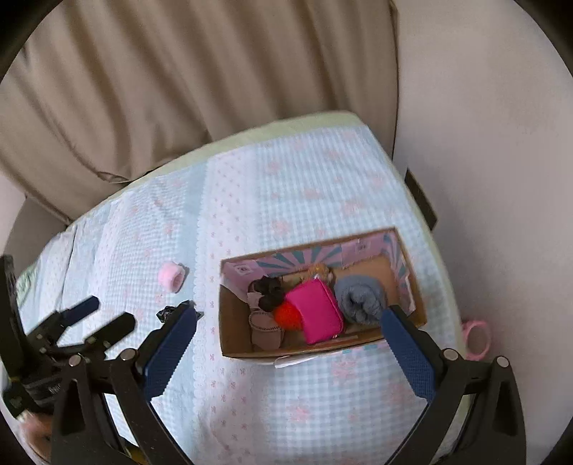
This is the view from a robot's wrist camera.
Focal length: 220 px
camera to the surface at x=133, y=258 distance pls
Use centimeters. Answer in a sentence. Seen from the camera, the surface at x=133, y=258 lies at a depth of 60.6cm.
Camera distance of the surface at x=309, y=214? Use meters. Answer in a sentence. In camera coordinates, the surface at x=309, y=214 has a depth of 0.521m.
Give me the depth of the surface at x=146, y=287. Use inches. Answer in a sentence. The surface at x=146, y=287 is at a depth of 21.2in.
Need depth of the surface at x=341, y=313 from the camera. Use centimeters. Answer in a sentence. The surface at x=341, y=313 is at a depth of 34.0cm.
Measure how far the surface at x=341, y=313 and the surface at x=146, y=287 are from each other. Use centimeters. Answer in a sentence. The distance from the surface at x=341, y=313 to the surface at x=146, y=287 is 53.5cm.
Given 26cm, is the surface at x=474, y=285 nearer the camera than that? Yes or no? No
